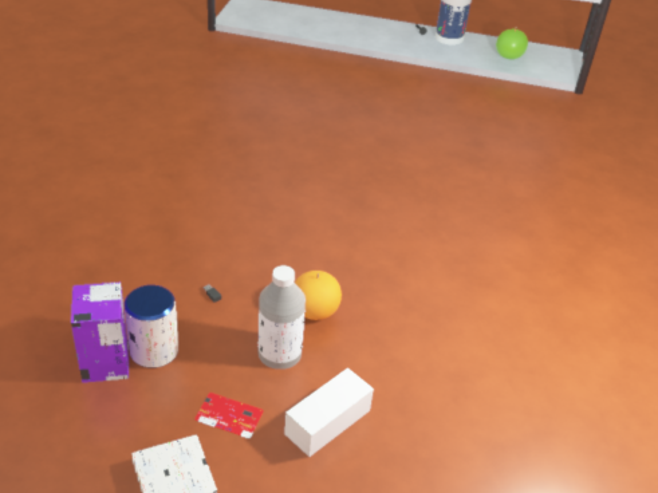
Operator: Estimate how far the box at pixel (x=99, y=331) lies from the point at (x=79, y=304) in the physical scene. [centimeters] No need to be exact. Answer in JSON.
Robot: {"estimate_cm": 5}
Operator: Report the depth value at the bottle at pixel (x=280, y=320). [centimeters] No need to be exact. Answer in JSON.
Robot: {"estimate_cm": 121}
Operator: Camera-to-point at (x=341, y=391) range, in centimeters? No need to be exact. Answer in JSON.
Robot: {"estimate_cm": 119}
